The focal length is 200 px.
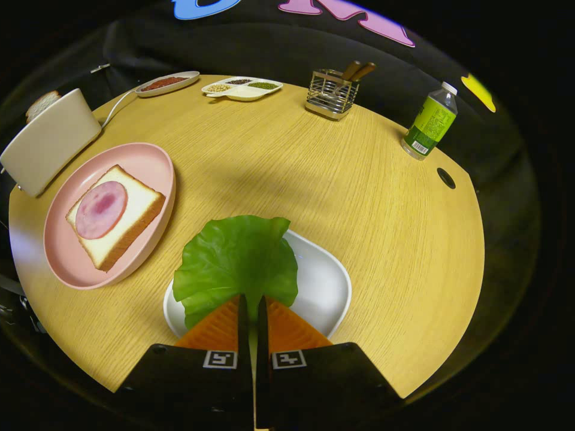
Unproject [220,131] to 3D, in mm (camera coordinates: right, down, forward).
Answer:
(-99, -151, 267)

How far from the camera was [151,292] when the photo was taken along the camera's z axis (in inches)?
5.49

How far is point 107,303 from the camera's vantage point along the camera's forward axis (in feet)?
0.389

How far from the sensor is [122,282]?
5.35 inches

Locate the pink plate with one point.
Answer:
[64, 263]

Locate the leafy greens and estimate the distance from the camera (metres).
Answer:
(235, 263), 0.149 metres

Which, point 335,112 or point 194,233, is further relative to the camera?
point 335,112

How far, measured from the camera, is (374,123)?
1.180 ft

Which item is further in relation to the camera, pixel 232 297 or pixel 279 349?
pixel 232 297

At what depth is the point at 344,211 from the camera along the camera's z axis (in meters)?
0.218

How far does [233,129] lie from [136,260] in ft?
0.823

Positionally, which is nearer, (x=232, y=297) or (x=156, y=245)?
(x=232, y=297)

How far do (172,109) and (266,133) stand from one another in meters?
0.231

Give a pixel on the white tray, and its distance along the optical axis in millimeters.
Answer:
(325, 284), 166 millimeters

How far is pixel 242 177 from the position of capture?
0.222m

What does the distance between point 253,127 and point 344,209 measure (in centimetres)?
20.1

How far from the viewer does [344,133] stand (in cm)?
30.6

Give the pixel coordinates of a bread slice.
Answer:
(41, 104)

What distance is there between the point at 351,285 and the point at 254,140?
24.6 cm

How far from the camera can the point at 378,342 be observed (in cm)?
14.3

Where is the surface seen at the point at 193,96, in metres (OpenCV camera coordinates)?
(-0.205, -0.330, 0.341)
